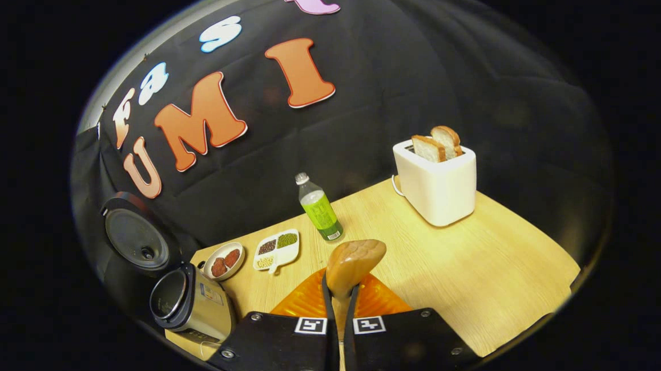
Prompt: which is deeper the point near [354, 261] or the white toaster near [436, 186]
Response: the white toaster

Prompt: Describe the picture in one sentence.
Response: A gripper is over a light wooden table with a white toaster holding bread, a bottle with a green label, dishes of food and a rice cooker, in front of a black cloth with colorful letters.

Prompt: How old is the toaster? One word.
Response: Unknown

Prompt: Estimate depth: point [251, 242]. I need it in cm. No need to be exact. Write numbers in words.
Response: fifty-nine centimetres

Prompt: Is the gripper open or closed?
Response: It is closed around a brown, wooden-looking object.

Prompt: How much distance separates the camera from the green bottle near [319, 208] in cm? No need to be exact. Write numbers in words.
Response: forty centimetres

